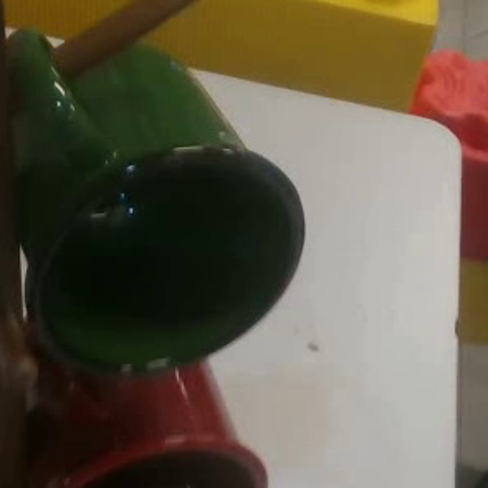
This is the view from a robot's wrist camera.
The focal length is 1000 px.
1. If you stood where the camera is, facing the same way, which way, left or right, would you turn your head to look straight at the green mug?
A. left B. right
A. left
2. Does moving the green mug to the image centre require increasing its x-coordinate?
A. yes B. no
A. yes
